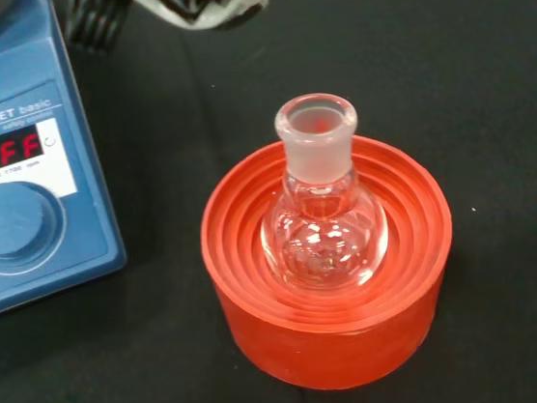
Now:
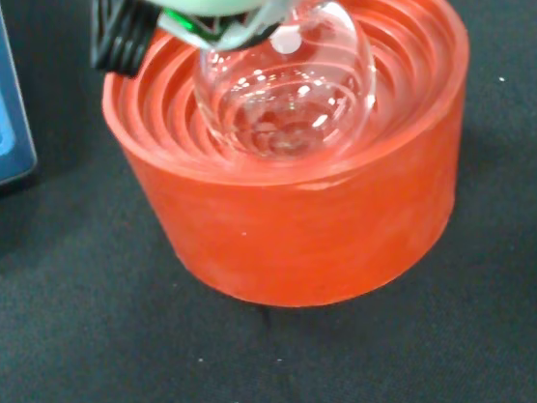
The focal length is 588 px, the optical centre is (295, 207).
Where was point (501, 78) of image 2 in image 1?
[473, 208]
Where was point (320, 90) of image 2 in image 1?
[349, 248]
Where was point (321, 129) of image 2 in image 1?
[348, 272]
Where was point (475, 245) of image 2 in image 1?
[449, 348]
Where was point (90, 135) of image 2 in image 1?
[158, 230]
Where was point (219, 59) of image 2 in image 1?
[285, 225]
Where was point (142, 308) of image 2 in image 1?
[213, 384]
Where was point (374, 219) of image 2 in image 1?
[384, 344]
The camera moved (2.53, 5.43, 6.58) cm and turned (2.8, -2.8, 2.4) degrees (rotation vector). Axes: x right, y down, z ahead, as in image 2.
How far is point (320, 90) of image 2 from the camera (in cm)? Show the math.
In image 1: (349, 248)
Lens distortion: small
Without the rotation = (349, 248) rotated by (-2.8, 2.8, -2.4) degrees = (381, 274)
Shift in y = 274 − 90 = 184 px
Pixels from centre = 274 − 207 = 67 px
Depth = (focal length × move down − pixels from centre × move ahead) / shift = (588 × 5.43 − 67 × 6.58) / 184 = (3192.84 − 440.86) / 184 = 2751.98 / 184 = 15.0 cm
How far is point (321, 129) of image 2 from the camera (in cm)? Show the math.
In image 1: (348, 272)
Lens distortion: small
Without the rotation = (348, 272) rotated by (-2.8, 2.8, -2.4) degrees = (381, 299)
Shift in y = 299 − 129 = 170 px
Pixels from centre = 299 − 207 = 92 px
Depth = (focal length × move down − pixels from centre × move ahead) / shift = (588 × 5.43 − 92 × 6.58) / 170 = (3192.84 − 605.36) / 170 = 2587.48 / 170 = 15.2 cm
